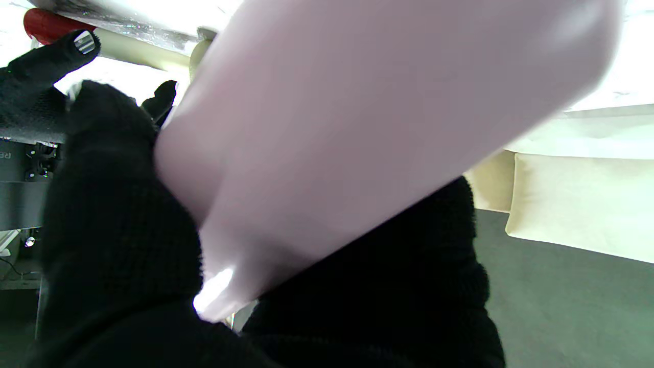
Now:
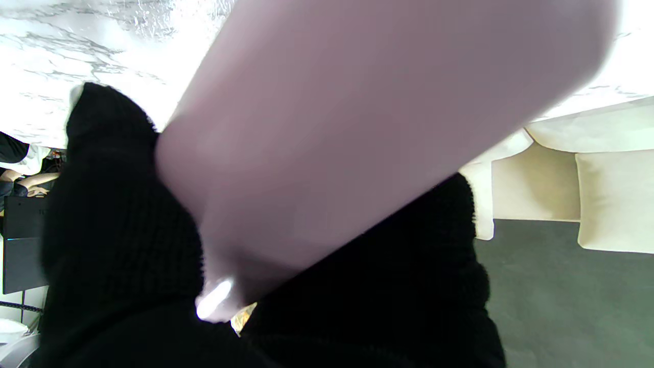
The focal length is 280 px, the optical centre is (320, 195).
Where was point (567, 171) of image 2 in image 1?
[506, 168]
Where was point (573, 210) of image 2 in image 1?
[505, 203]
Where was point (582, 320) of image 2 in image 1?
[499, 295]
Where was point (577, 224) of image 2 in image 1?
[507, 214]
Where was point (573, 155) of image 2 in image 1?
[513, 154]
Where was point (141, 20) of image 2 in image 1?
out of view
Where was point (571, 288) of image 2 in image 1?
[494, 268]
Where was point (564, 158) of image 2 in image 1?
[506, 156]
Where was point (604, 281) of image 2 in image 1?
[521, 264]
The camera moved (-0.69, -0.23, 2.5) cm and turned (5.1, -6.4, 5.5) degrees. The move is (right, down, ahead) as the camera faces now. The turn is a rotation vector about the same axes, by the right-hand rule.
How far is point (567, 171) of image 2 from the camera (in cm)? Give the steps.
Same point in image 1: (506, 168)
Lens distortion: small
Corrected for the turn = (506, 168) rotated by (-5.1, 6.4, -5.5) degrees = (550, 171)
Parallax in x = 550 − 567 = -17 px
Pixels from centre = 550 − 320 = 230 px
Depth = (focal length × move right − pixels from centre × move ahead) / parallax = (280 × (-0.69) − 230 × 2.5) / (-17) = (-193.2 − 575) / (-17) = -768.2 / (-17) = 45.2 cm
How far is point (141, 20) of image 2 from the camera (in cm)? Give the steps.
Same point in image 1: out of view, so can't triangulate
Depth by eye ≈ 21.2 cm
